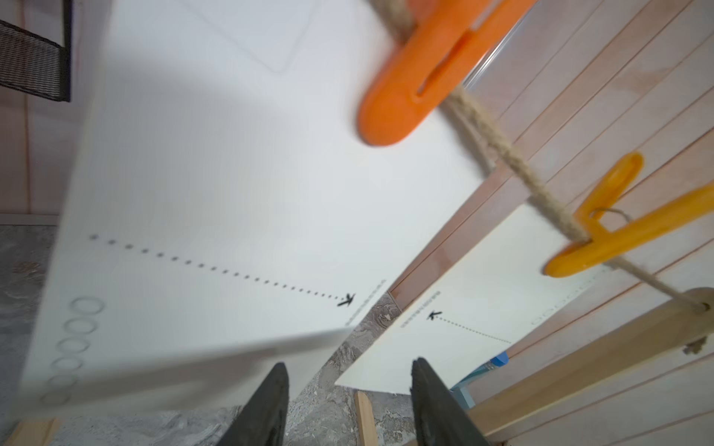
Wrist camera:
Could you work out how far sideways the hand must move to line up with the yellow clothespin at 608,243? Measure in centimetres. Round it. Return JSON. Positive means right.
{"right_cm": 11}
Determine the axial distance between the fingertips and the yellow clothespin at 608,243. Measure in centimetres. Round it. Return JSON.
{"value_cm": 3}
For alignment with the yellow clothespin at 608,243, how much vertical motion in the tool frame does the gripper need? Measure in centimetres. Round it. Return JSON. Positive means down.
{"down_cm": -4}
